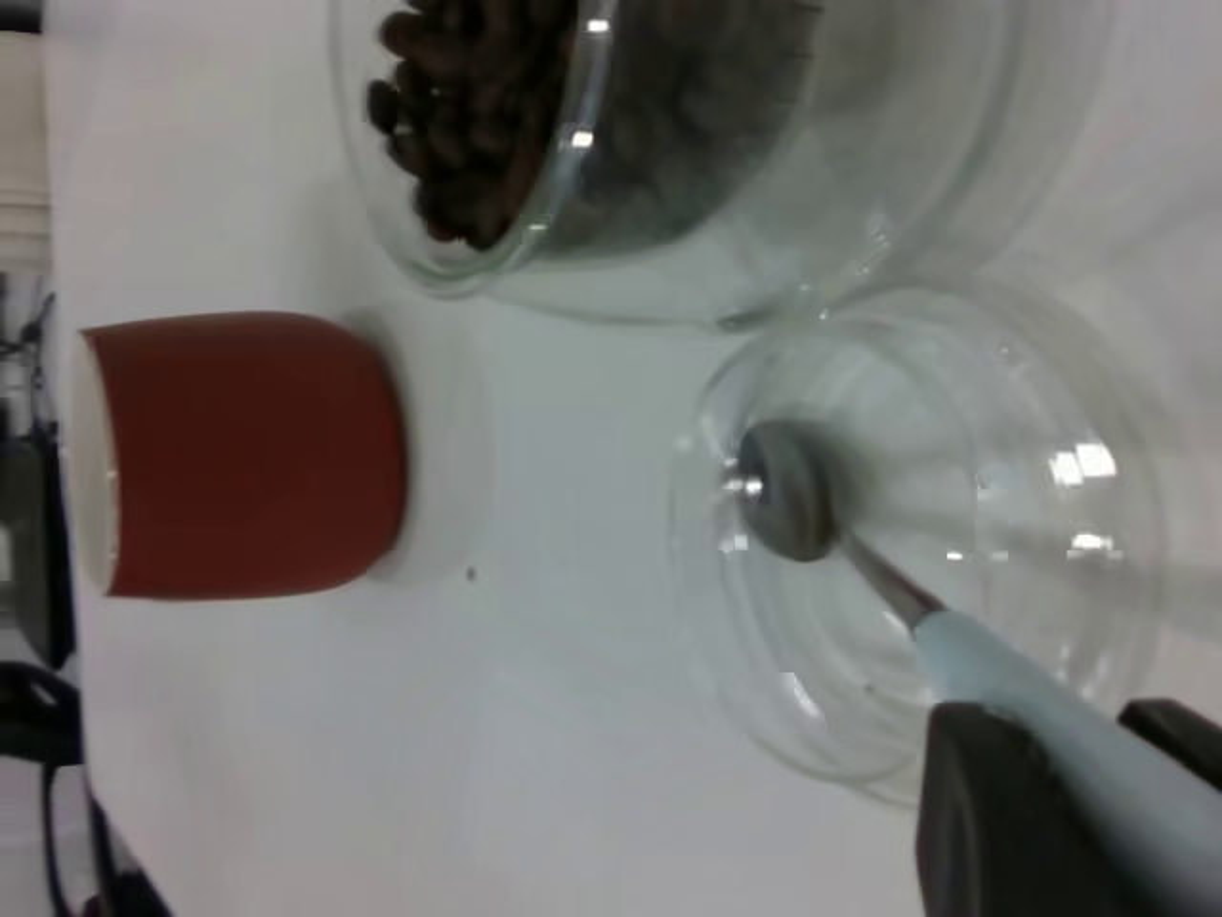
1. With pixel columns counted from the left edge, is the centre column minus the red cup's column positive or negative?
Positive
2. Would a person facing the camera need to reach to their right to get the red cup?
Yes
